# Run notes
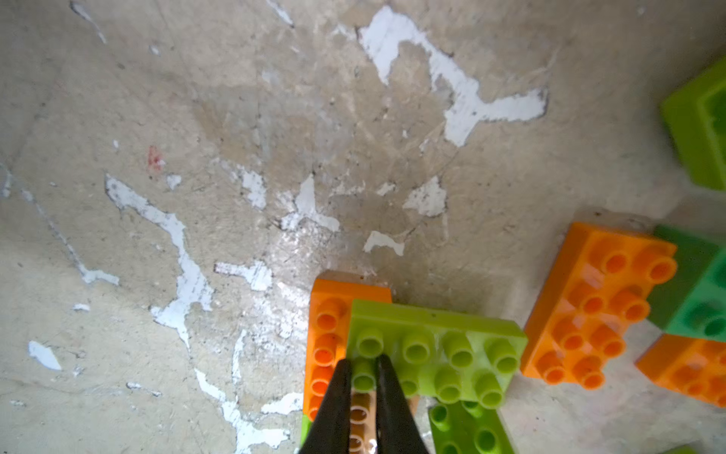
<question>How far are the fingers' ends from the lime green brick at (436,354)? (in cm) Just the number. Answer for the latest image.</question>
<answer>2.8</answer>
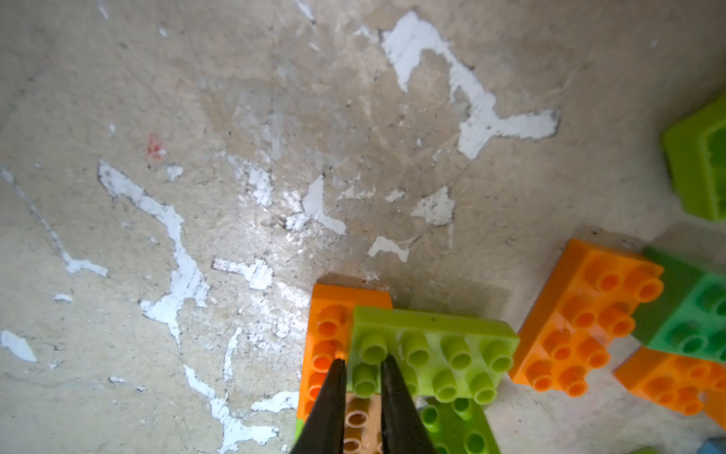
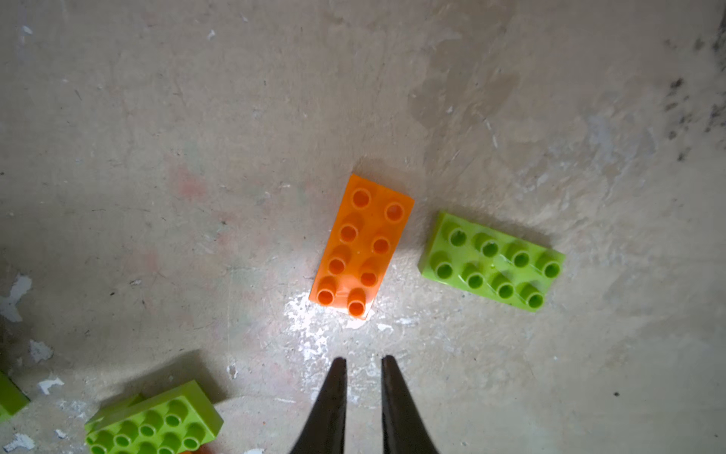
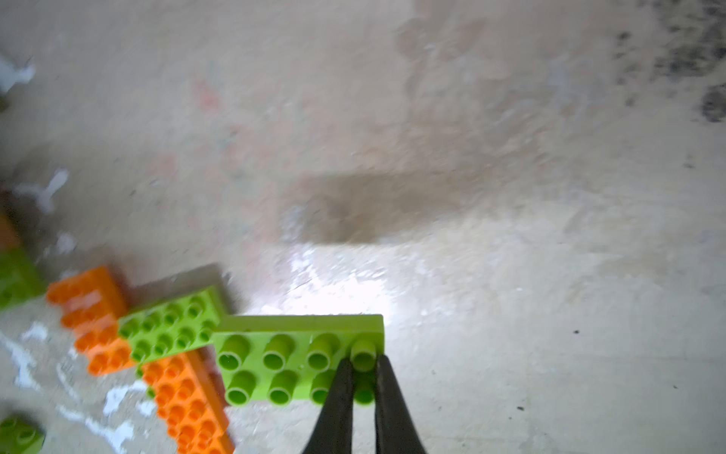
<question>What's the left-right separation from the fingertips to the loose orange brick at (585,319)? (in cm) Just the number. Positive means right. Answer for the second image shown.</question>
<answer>8.6</answer>
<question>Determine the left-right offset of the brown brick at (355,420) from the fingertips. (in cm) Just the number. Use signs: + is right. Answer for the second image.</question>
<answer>-0.3</answer>
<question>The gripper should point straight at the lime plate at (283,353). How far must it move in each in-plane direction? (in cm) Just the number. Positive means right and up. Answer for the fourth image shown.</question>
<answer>(-2.9, 0.8)</answer>
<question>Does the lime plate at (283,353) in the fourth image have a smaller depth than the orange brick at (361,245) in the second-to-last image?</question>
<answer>Yes</answer>
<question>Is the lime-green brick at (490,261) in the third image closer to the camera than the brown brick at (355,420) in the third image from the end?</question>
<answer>No</answer>
